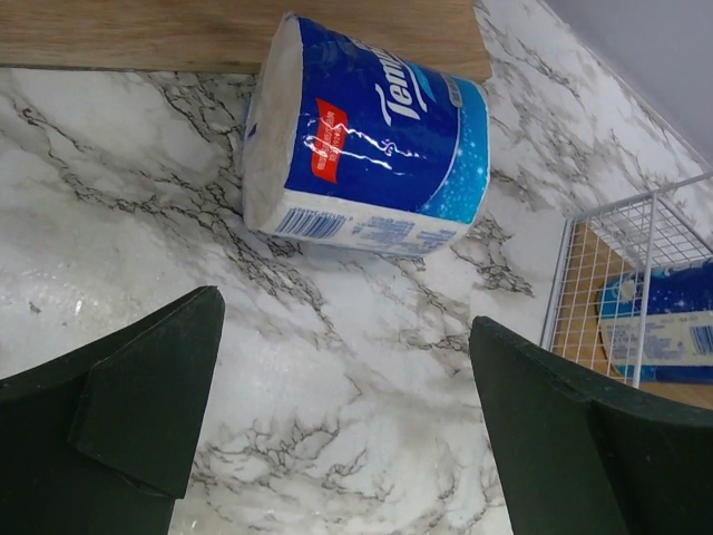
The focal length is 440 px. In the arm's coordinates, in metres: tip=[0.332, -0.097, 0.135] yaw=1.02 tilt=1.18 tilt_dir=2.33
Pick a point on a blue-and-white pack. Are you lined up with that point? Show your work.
Blue-and-white pack: at (364, 156)
Going straight down, the gripper lands at: (239, 348)
Offset right in the picture ≈ 0.023 m
Offset up in the picture ≈ 0.079 m
Picture right, in the arm's axes = (cos(yaw), sin(yaw)) = (cos(1.02), sin(1.02)) = (0.523, 0.852)
Picture up, in the arm's axes = (-sin(yaw), cos(yaw)) = (-0.852, 0.523)
Move = offset right × picture right + offset up × picture up = 0.023 × (0.523, 0.852) + 0.079 × (-0.852, 0.523) = (-0.055, 0.061) m
Goal = tip + move = (0.332, -0.097) + (-0.055, 0.061) = (0.277, -0.036) m
Distance to move = √((-0.055)² + 0.061²) = 0.082 m
Lined up (within 0.02 m)? 0.082 ≥ 0.02, so no
